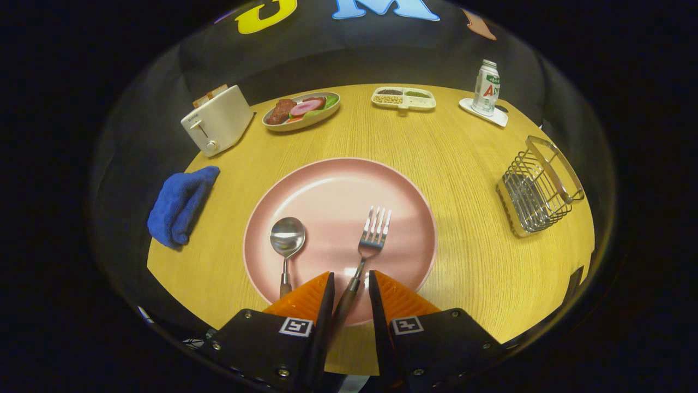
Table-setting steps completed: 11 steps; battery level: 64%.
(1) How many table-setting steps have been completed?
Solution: A total of 11 steps have been completed.
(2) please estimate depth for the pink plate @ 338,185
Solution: About 22.7 centimeters.
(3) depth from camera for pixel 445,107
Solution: About 34.8 centimeters.
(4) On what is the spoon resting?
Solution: The spoon is resting on the pink plate.
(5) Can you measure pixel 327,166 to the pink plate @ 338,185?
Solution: About 3.4 centimeters.
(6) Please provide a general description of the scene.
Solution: A two-jawed gripper with orange tips reaches over a light wooden table laid out with tableware and food items. Around the table are a large plate, cutlery, a toaster, dishes of food, a bottle, a wire basket and a cloth. The background is dark, with large colourful letters at the top.
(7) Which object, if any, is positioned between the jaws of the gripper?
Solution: The handle of the fork is positioned between the jaws of the gripper.
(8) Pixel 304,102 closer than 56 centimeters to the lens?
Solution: Yes.
